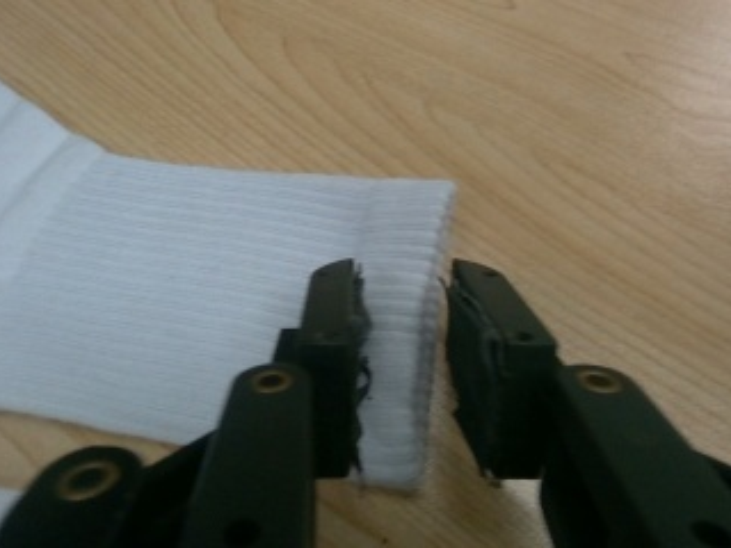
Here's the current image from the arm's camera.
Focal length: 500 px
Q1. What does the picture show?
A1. A black two-fingered gripper is positioned around the edge of a white ribbed piece of fabric, possibly a sock, lying on a wood-grain surface.

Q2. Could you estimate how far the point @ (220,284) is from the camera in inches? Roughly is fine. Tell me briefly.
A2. From the lens, the point @ (220,284) is about 4 in away.

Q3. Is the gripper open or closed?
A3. Partly open

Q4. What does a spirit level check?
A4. Whether a surface is level or plumb

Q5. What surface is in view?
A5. A light wood-grain surface

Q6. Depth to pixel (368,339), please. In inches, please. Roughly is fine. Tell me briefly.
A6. The z-distance from the camera to pixel (368,339) is 4 in.

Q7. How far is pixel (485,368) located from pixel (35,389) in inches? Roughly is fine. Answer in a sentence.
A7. In the real scene, pixel (485,368) and pixel (35,389) are separated by 4 in, point to point.

